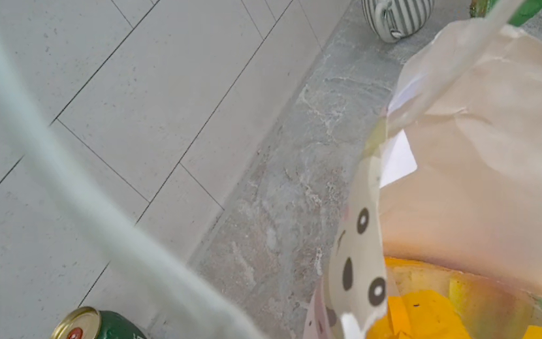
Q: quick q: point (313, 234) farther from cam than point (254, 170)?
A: no
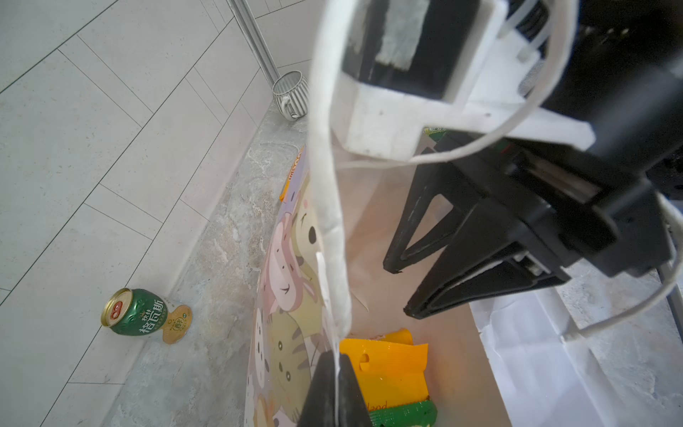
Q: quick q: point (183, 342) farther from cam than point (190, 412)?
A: yes
